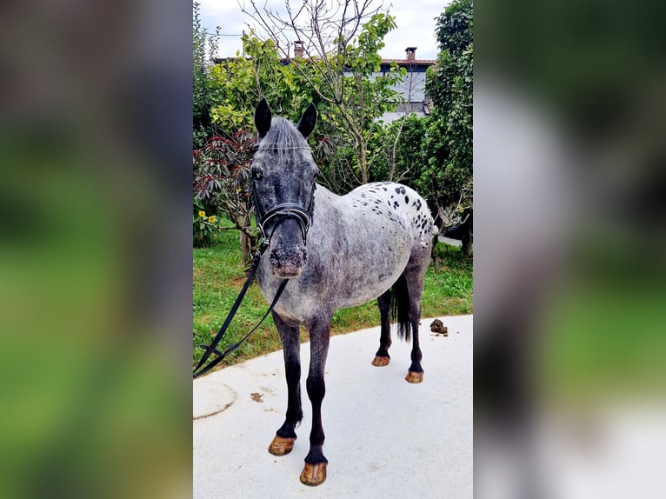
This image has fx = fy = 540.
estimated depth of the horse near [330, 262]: 247.1 cm.
